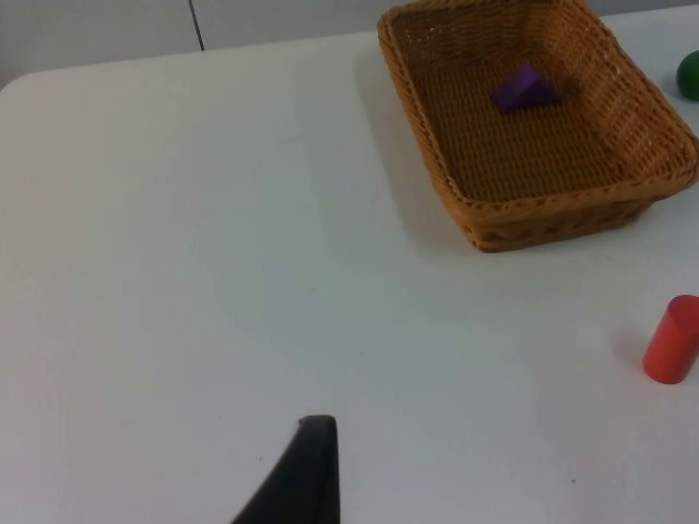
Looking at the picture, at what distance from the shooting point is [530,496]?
0.403 m

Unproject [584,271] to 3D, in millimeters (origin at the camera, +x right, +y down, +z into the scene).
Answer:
(177, -2, 515)

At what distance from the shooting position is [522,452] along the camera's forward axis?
421mm

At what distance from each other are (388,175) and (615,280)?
210 mm

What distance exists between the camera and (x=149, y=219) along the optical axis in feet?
1.879

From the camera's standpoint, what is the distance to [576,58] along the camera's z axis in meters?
0.643

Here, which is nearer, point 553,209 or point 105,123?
point 553,209

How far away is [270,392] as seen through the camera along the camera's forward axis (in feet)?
1.500

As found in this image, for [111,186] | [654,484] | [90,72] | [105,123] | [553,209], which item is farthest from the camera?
[90,72]

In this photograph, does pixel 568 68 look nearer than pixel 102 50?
Yes

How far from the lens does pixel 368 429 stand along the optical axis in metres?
0.436

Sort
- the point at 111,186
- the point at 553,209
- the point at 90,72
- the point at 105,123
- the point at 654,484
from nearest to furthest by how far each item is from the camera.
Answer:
the point at 654,484
the point at 553,209
the point at 111,186
the point at 105,123
the point at 90,72

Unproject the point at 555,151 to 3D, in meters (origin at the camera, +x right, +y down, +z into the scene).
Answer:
(0.179, -0.109, 0.597)

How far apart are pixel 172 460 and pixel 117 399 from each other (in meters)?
0.064

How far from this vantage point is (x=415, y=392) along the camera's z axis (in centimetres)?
45.2

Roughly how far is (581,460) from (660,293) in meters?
0.155

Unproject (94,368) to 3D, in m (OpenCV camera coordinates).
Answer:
(-0.183, 0.067, 0.476)

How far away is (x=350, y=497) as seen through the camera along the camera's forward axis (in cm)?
40.7

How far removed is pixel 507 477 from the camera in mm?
411

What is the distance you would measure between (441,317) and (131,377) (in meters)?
0.224

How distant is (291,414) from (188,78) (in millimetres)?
423

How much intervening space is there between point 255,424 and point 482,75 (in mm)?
427

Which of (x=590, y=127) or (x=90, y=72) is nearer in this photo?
(x=590, y=127)
